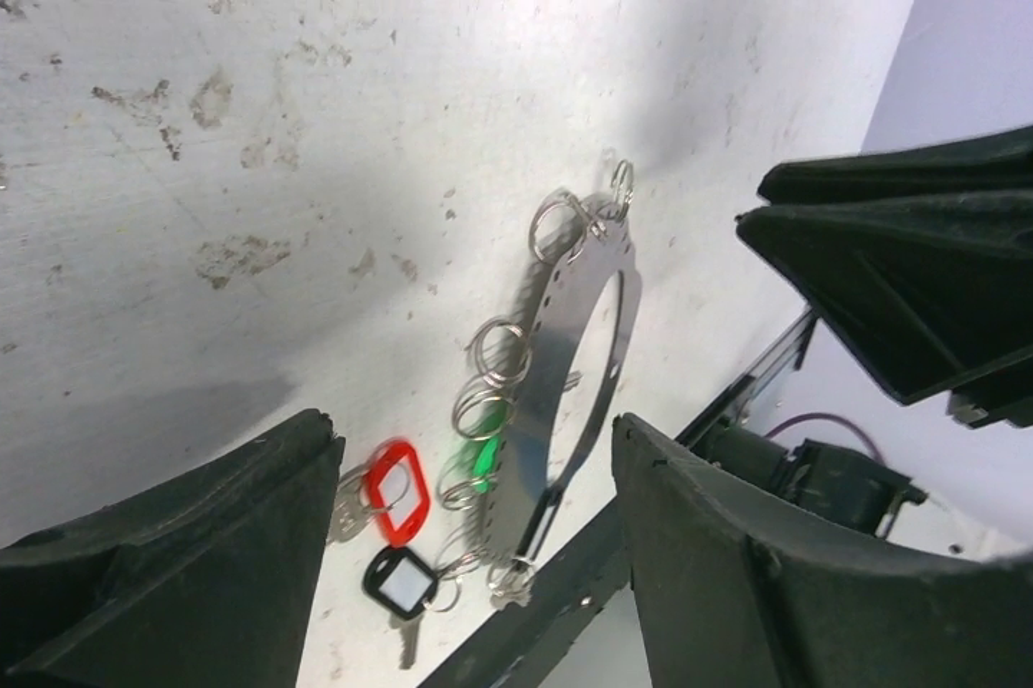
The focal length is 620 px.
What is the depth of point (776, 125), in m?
0.376
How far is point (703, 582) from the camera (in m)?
0.081
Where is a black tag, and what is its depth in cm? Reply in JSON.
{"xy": [399, 576], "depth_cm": 23.1}
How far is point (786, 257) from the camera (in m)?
0.208
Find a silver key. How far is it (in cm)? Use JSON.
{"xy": [408, 627], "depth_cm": 25.7}
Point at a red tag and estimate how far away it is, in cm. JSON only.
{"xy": [395, 486], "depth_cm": 20.9}
